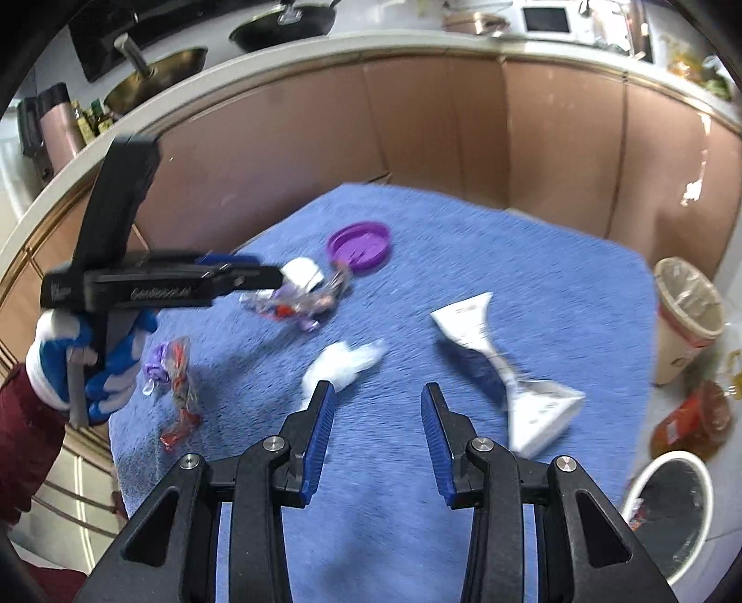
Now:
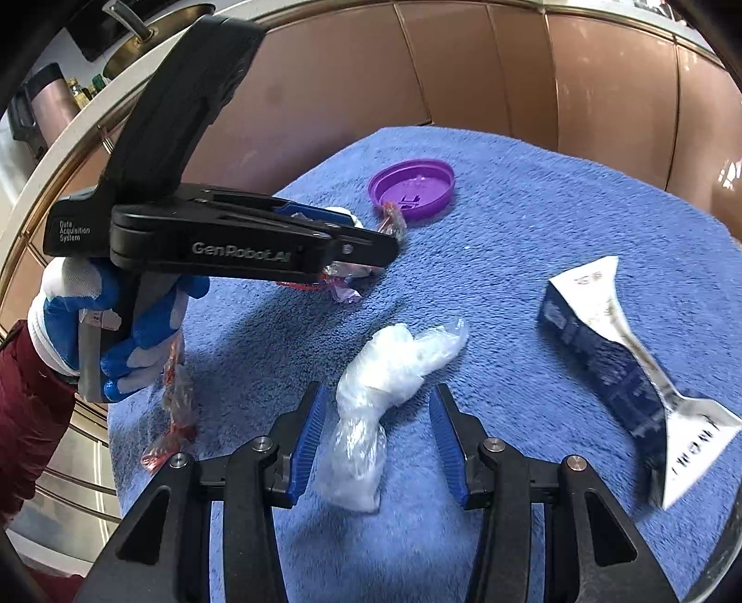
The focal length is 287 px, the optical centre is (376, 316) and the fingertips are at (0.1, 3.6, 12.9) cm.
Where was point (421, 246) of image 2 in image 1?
[362, 291]
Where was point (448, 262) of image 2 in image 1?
[380, 301]
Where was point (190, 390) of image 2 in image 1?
[197, 391]
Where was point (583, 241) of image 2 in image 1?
[483, 281]
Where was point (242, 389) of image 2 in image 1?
[235, 390]
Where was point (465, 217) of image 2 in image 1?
[396, 268]
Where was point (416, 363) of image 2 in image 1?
[350, 366]
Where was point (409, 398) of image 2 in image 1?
[344, 388]
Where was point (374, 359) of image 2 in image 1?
[324, 363]
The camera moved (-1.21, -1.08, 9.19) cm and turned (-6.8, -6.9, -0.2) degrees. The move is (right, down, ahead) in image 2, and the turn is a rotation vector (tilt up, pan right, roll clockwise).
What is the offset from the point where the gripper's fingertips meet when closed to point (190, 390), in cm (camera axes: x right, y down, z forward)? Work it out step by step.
In image 1: (197, 391)
Lens distortion: too large to triangulate
Estimated depth: about 17.3 cm
Right of the camera: about -13.6 cm
Down from the camera: about 5.4 cm
Offset = (right, down, depth) - fingertips = (-13.6, 5.4, 17.3) - (0.1, 3.6, 12.9) = (-13.7, 1.8, 4.4) cm
If I closed now, would that point be between the fingertips? no
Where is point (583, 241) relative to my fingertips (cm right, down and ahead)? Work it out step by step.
In image 1: (483, 281)
Lens distortion: too large to triangulate
Estimated depth: about 16.9 cm
Right of the camera: about 15.5 cm
Down from the camera: about -5.7 cm
Offset = (right, down, depth) - fingertips = (15.5, -5.7, 16.9) - (0.1, 3.6, 12.9) = (15.4, -9.3, 4.0) cm
If I closed now, would that point be between the fingertips? no
